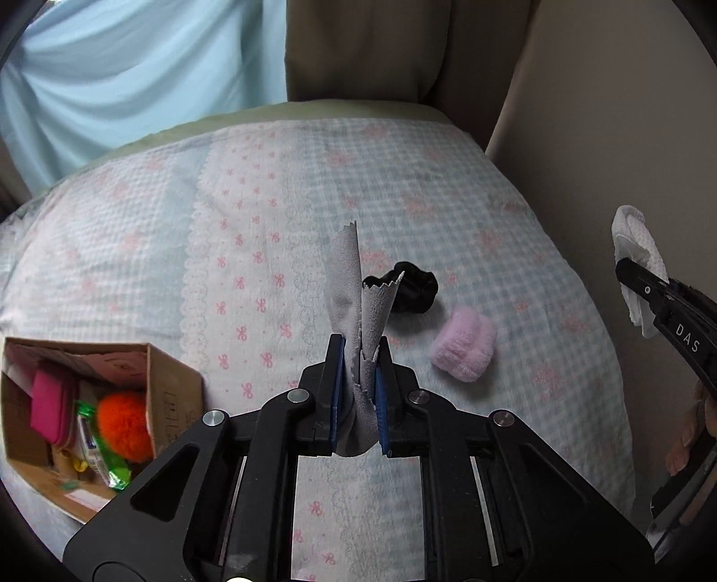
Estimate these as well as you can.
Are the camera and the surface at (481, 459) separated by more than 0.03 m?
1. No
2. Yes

2

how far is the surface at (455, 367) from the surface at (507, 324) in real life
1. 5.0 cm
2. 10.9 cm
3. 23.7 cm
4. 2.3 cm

2

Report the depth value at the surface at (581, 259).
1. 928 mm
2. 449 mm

2

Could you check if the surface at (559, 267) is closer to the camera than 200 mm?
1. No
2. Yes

1

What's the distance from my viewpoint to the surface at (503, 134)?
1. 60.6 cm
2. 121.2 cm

1

